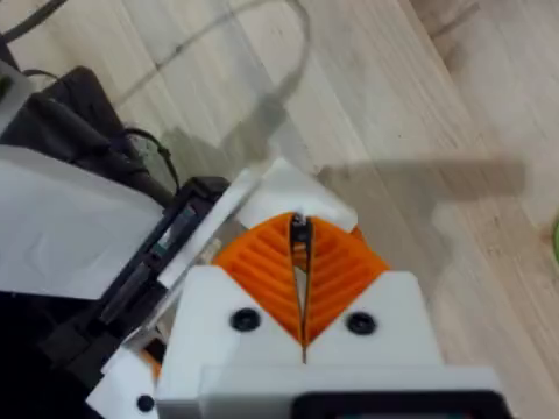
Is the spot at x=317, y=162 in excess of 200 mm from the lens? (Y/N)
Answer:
Y
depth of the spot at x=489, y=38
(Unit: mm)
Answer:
348 mm
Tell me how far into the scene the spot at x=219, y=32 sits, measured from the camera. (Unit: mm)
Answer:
396 mm
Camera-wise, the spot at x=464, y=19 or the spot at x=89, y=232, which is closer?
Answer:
The spot at x=89, y=232
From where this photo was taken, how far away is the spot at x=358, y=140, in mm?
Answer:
378 mm
